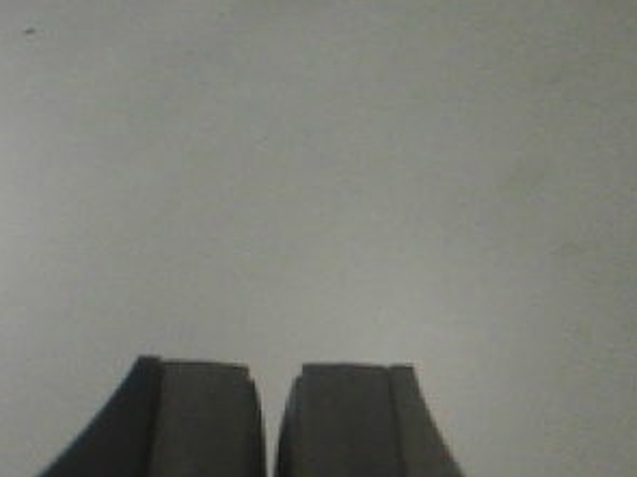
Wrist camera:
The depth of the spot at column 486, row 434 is 50.2 in.
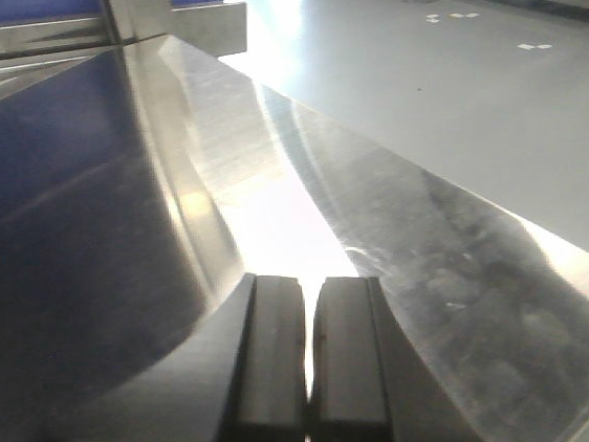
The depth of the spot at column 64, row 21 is 24.7 in.
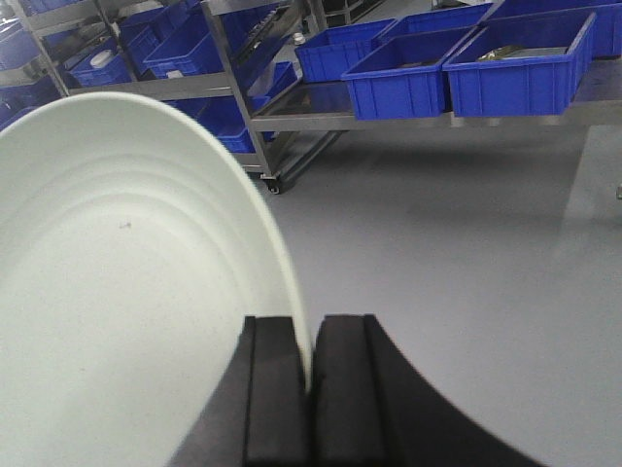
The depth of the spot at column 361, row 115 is 68.0 in.
